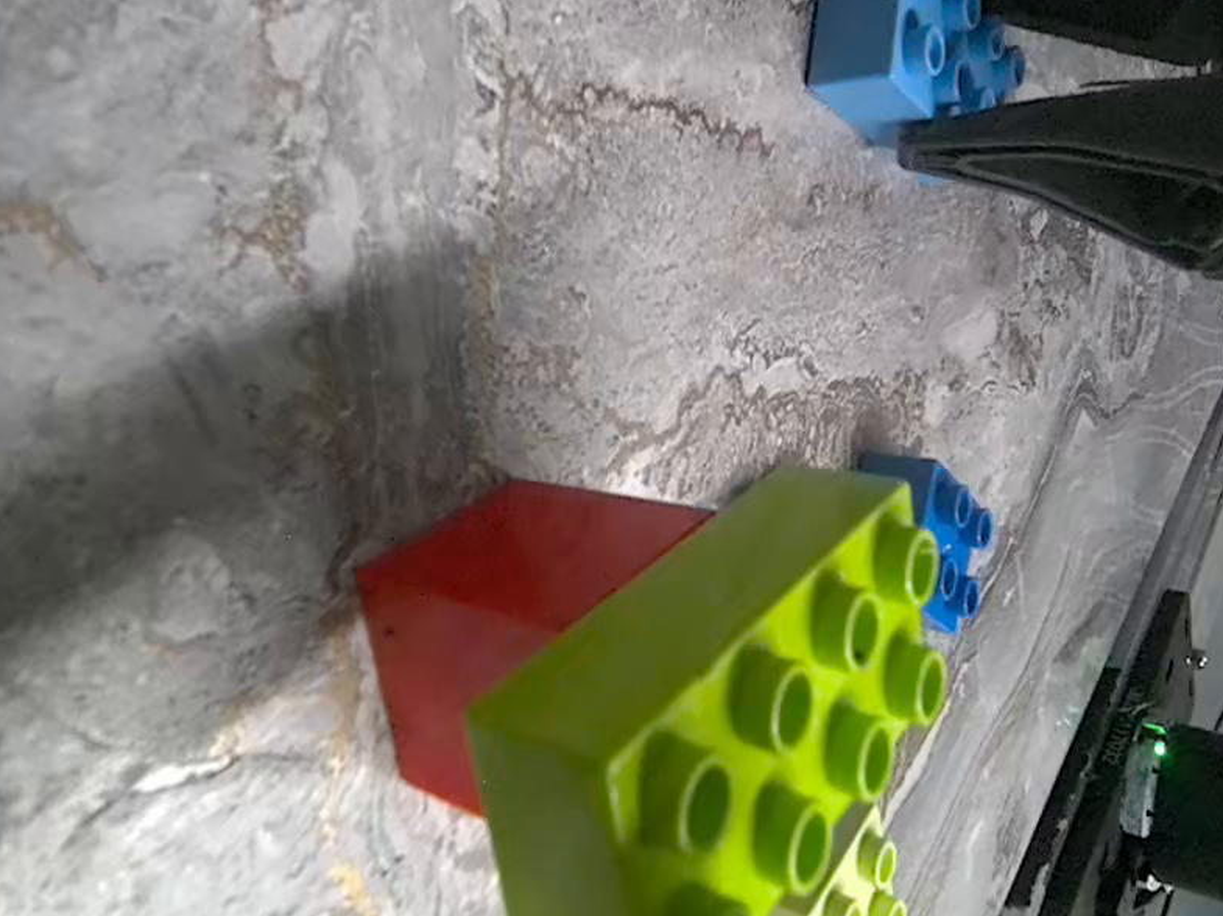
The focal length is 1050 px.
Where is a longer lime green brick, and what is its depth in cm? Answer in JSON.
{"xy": [681, 745], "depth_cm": 9.9}
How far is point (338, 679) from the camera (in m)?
0.138
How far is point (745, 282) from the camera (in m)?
0.209
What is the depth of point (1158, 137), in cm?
22.2
